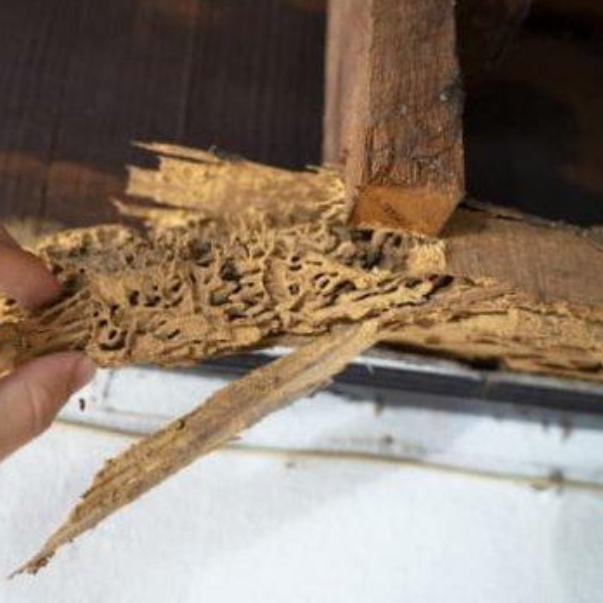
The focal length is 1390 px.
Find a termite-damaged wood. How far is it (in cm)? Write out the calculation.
Pixel: (207, 428)
Edge pixels: (19, 570), (373, 321)
Apparent size = √((373 − 19)² + (570 − 321)²) = 433 px
Physical size ≈ 14.5 cm
Distance = focal length × physical size ÷ apparent size = 1390 × 14.5 ÷ 433 = 46.5 cm
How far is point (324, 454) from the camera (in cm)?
59.7
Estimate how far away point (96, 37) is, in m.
0.58
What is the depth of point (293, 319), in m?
0.46
